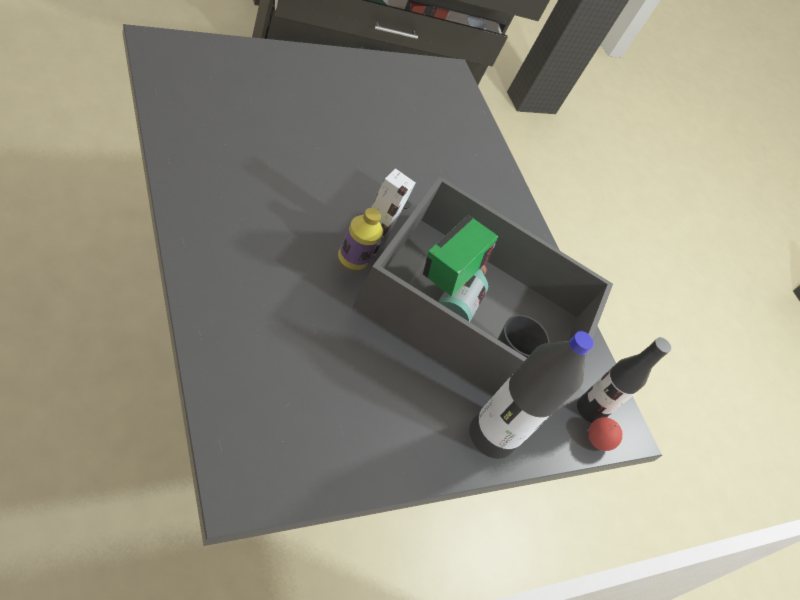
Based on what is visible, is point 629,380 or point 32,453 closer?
point 629,380

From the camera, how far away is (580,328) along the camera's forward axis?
4.789 ft

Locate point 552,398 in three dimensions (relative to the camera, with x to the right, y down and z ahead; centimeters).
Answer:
(22.8, 14.7, 112.5)

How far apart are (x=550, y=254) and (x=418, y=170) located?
0.37 meters

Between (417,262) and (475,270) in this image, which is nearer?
(475,270)

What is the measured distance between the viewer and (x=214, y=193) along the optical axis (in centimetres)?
142.1

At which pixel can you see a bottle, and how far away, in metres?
[621, 382], 1.306 metres

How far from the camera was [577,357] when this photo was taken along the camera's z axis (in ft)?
3.57

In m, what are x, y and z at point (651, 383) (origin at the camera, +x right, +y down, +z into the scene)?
(0.849, 0.282, 2.540)

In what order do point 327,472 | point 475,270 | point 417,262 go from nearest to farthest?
point 327,472 < point 475,270 < point 417,262

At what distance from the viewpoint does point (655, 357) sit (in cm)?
125.6

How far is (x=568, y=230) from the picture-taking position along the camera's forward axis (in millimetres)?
2867

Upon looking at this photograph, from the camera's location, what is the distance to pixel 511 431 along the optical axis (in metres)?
1.21

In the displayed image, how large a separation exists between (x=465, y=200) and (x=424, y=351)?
1.056 feet

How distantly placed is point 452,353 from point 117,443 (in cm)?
94.3

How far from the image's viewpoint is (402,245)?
1492 millimetres

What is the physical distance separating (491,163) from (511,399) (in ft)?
2.47

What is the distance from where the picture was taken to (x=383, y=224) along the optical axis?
140.0cm
